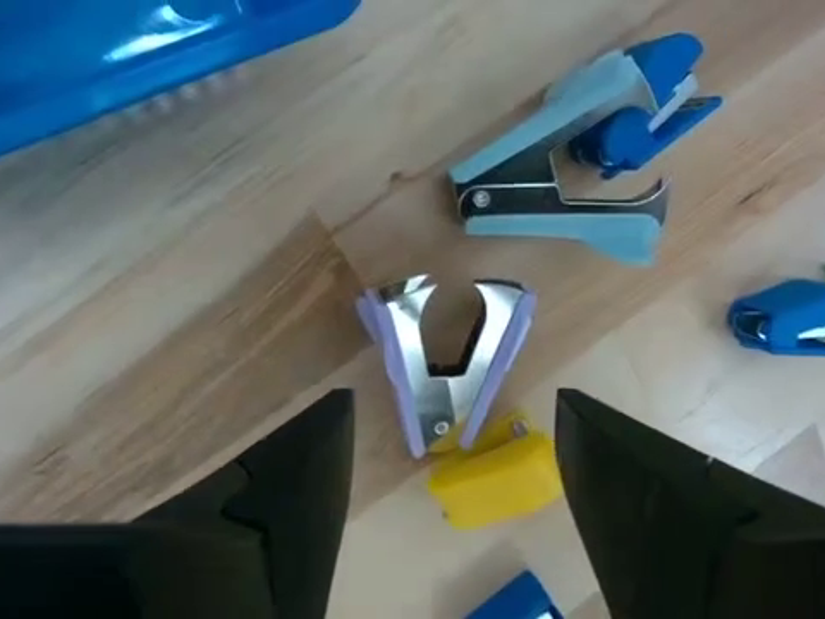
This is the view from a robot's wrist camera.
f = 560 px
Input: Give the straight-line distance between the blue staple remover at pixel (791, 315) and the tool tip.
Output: Around 134 mm.
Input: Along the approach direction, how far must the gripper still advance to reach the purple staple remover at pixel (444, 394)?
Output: Around 38 mm.
